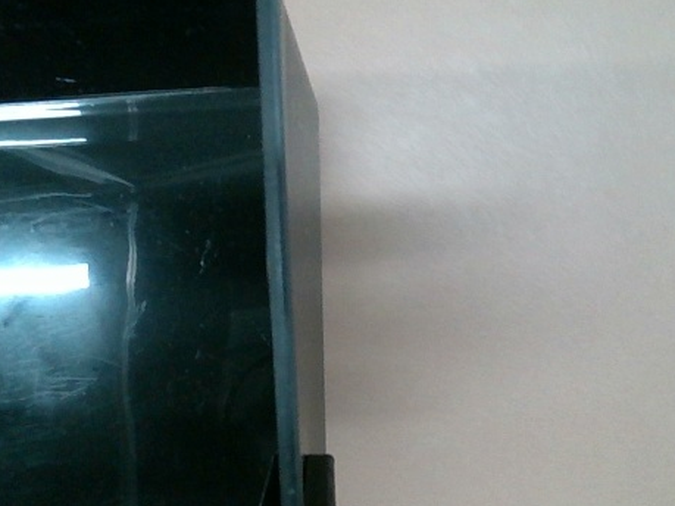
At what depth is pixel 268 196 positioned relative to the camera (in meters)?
0.09

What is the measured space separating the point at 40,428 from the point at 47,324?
0.04 meters

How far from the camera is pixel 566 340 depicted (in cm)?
29.4

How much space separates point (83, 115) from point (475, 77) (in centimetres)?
18.0

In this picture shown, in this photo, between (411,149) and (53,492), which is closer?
(53,492)

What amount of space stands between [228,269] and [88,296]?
5.5cm

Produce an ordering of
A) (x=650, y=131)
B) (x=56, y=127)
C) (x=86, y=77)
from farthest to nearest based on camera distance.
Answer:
(x=650, y=131)
(x=56, y=127)
(x=86, y=77)

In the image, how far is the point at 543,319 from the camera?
0.962ft

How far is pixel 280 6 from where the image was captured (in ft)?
0.30

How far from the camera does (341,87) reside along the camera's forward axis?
0.29 m

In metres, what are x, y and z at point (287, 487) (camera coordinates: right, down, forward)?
(-0.010, 0.048, 0.114)

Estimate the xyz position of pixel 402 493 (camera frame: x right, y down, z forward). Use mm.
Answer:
(36, 133, 308)

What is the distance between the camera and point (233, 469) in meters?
0.21

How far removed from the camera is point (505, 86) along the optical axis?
282 mm

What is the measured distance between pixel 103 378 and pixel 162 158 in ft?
0.29

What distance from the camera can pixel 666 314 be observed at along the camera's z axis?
0.949 ft

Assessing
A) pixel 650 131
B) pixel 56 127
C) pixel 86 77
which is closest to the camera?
pixel 86 77

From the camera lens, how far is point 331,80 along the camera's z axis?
11.26 inches

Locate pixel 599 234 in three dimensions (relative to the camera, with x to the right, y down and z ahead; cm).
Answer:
(13.3, -0.9, 28.7)

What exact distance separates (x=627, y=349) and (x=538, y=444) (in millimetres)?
69

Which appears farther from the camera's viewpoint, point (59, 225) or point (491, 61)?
point (491, 61)

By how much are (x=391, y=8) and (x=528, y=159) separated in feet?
0.33

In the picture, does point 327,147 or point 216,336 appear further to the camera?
point 327,147
